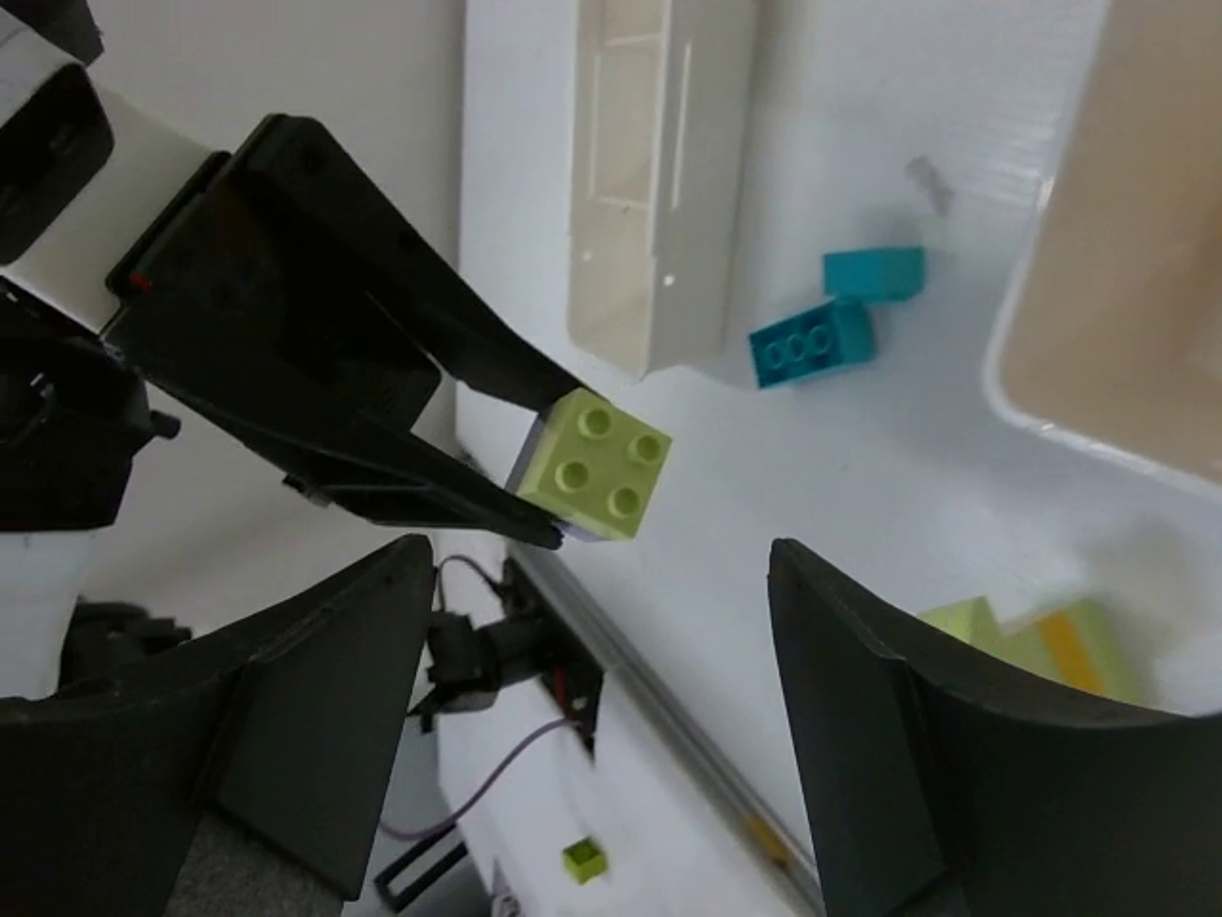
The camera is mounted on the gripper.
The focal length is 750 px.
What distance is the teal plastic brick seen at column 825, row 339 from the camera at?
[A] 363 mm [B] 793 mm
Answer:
A
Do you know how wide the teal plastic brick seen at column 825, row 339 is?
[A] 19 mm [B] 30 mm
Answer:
B
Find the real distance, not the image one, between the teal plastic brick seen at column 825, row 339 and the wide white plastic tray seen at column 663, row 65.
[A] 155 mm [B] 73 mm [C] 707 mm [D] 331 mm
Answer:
A
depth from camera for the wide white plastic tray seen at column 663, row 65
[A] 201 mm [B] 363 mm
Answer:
B
